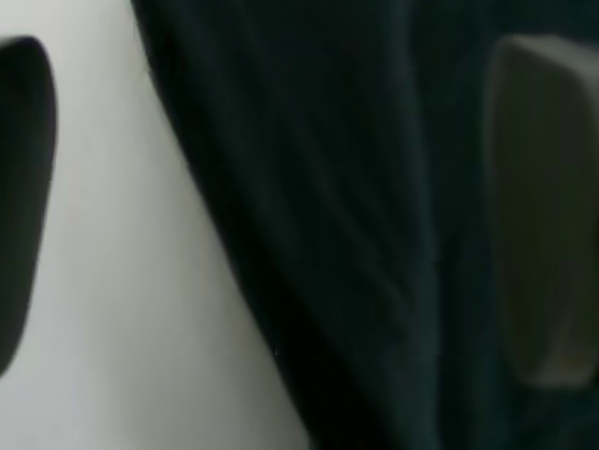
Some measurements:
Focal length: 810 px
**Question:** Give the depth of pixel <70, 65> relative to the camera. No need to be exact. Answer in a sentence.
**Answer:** The range from the camera to pixel <70, 65> is 0.15 metres.

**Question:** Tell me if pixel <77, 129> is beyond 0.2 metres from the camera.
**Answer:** No

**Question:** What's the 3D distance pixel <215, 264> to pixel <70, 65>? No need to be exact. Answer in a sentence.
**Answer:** The straight-line distance between pixel <215, 264> and pixel <70, 65> is 0.05 metres.

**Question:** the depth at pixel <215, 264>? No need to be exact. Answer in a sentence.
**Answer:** The scene depth at pixel <215, 264> is 0.16 metres.

